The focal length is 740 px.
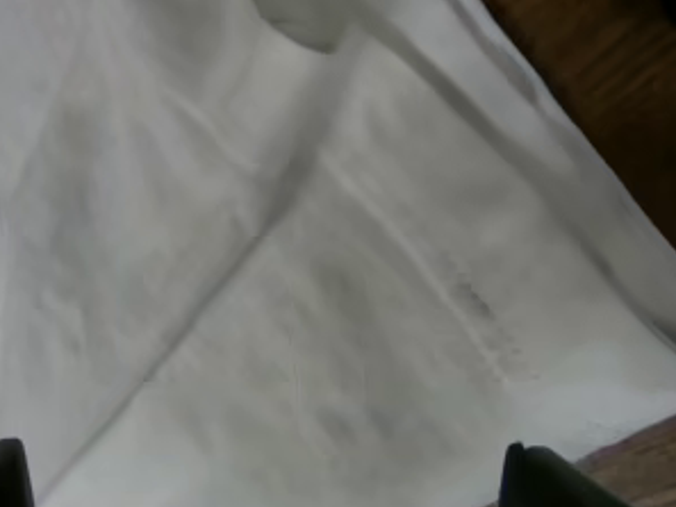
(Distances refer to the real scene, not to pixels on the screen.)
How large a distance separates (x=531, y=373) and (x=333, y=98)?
0.062 meters

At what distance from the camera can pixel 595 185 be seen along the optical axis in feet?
0.402

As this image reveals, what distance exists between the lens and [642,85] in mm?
114

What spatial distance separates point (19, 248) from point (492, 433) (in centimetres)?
12.2

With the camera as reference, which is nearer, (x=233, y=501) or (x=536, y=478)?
(x=536, y=478)

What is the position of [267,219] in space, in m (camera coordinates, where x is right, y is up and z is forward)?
(-0.015, 0.007, 0.150)

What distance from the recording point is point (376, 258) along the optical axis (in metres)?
0.143

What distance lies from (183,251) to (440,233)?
0.059m

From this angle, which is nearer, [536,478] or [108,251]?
[536,478]

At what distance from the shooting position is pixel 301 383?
0.161m

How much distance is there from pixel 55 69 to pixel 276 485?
0.354ft

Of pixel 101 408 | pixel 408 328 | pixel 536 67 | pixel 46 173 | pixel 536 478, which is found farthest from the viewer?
pixel 101 408

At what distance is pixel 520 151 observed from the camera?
0.411 feet

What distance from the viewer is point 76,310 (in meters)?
0.182

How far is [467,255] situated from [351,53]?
4.2 centimetres

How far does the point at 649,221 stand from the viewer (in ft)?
0.398

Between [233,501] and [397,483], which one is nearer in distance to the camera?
[397,483]

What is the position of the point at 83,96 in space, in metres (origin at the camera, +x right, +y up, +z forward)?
(-0.057, 0.035, 0.158)

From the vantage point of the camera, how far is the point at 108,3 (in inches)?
5.78

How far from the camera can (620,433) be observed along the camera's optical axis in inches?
5.36

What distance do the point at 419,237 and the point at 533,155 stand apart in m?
0.026

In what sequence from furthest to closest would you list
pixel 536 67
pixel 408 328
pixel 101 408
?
pixel 101 408 → pixel 408 328 → pixel 536 67

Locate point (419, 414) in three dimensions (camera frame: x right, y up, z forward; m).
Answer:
(0.016, -0.032, 0.152)
